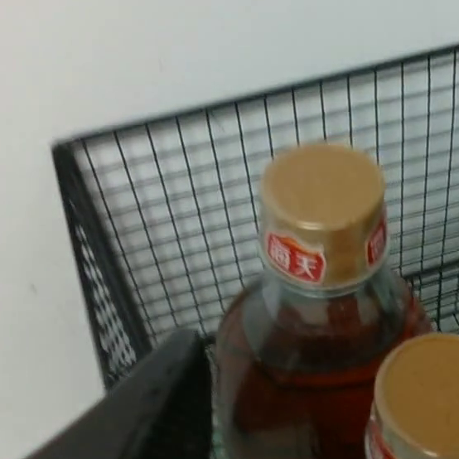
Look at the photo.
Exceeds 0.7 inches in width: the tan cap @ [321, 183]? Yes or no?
yes

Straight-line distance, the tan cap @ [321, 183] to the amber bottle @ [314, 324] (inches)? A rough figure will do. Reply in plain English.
In the real scene, the tan cap @ [321, 183] and the amber bottle @ [314, 324] are separated by 2 inches, point to point.

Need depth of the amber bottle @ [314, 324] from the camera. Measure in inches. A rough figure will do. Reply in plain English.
The amber bottle @ [314, 324] has a depth from the camera of 8 inches.

